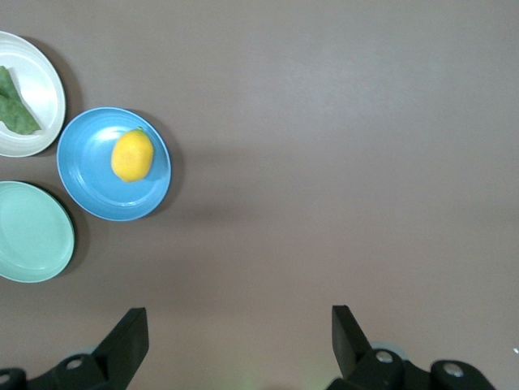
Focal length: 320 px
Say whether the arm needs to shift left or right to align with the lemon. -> I'm going with left.
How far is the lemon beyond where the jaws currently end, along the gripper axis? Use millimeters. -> Something like 348 mm.
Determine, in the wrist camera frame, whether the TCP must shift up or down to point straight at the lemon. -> Up, in the camera frame.
